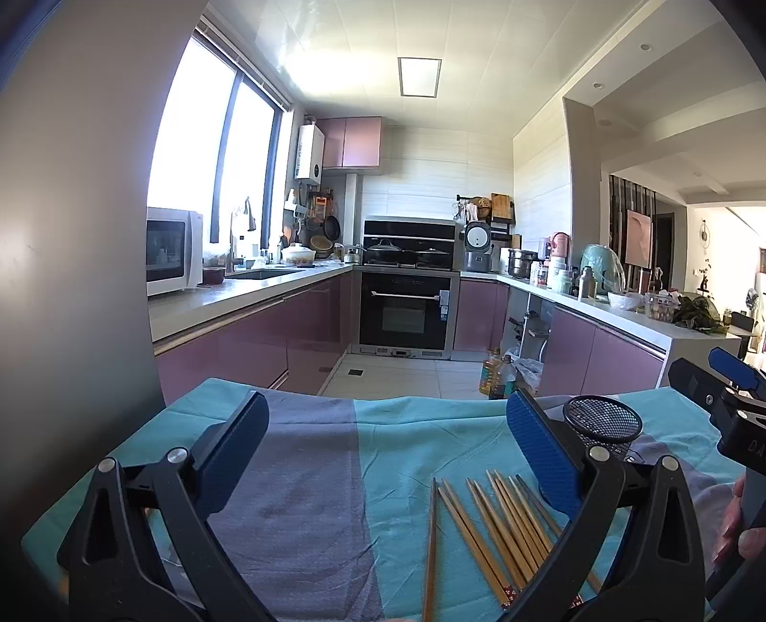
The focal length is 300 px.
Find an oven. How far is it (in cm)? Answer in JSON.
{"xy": [408, 309], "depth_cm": 252.5}
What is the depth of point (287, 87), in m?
1.837
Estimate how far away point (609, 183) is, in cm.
266.6
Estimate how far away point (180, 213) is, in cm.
65.8
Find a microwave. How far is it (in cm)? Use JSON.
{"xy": [174, 232], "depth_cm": 64.9}
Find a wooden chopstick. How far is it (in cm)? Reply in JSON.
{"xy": [472, 545], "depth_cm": 17.2}
